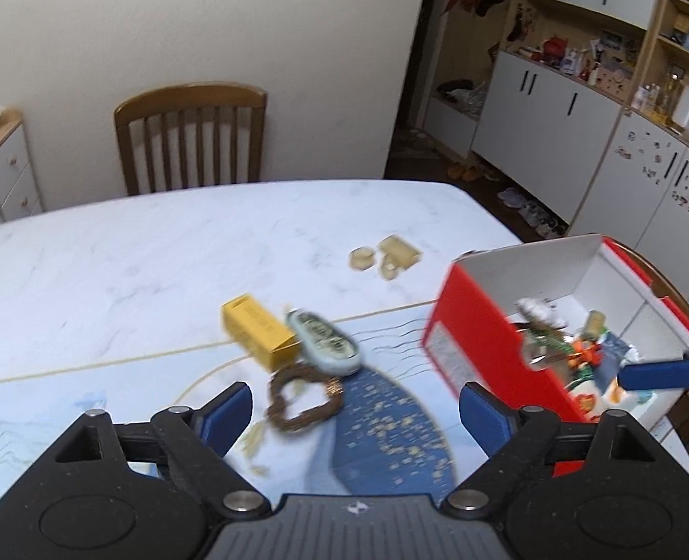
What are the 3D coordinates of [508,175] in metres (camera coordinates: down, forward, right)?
(-0.766, 2.538, 1.177)

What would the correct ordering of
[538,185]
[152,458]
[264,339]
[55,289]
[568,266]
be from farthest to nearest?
[538,185] > [568,266] > [55,289] > [264,339] > [152,458]

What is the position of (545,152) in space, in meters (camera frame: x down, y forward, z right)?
(-0.788, 2.019, 1.212)

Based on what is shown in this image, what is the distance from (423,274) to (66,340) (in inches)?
16.79

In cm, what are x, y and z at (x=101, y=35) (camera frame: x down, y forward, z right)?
(-69.8, 75.4, -69.1)

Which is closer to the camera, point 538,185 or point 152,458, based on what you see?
point 152,458

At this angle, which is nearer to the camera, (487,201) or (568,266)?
(568,266)

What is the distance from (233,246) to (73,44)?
93.5cm

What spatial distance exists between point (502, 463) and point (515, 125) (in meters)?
2.598

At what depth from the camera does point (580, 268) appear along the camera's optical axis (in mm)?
450

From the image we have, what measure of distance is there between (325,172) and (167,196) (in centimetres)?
93.9

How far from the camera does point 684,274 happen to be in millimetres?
1303

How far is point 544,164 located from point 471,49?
126.9 centimetres

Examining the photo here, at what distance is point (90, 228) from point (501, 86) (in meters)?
2.547

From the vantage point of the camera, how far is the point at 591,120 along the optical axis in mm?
1656

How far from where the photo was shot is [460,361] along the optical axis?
1.078 feet

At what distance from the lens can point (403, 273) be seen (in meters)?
0.473

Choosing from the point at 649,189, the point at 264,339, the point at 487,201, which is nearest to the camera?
the point at 264,339

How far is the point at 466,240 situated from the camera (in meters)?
0.558

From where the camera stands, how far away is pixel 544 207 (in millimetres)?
2213

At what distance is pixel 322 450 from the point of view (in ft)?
0.944

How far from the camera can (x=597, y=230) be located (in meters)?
1.779

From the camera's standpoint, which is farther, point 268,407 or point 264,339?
point 264,339
